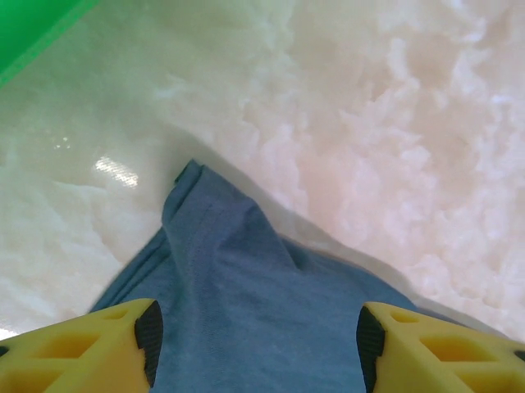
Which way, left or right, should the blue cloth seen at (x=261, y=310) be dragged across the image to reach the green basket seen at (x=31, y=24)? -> Left
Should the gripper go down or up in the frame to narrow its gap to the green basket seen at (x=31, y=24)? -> Up
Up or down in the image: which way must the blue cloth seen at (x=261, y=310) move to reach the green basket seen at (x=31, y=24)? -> Up
